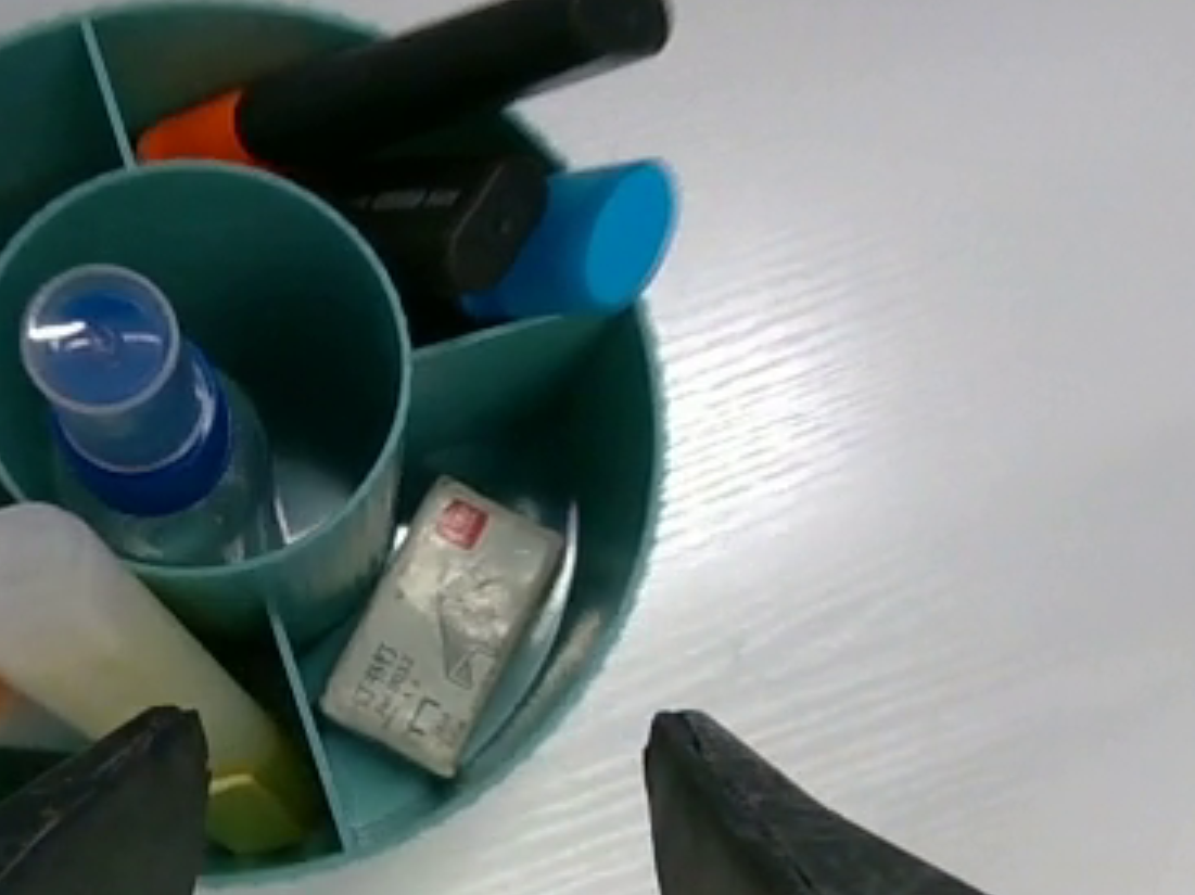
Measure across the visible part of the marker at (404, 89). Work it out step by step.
Physical span ~ 1.5 cm
Edges: (388, 40), (419, 132)
Span in pixels = sqrt((419 - 388)**2 + (132 - 40)**2) = 97 px
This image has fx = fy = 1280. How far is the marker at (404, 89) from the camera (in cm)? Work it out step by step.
Distance from the camera = focal length * physical span / span in pixels = 1280 * 1.5 / 97 = 19.8 cm
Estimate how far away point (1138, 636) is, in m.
0.310
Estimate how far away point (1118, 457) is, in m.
0.317
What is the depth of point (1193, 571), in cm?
31.4
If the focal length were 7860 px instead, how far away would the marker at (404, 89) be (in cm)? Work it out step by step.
Distance from the camera = focal length * physical span / span in pixels = 7860 * 1.5 / 97 = 121.5 cm
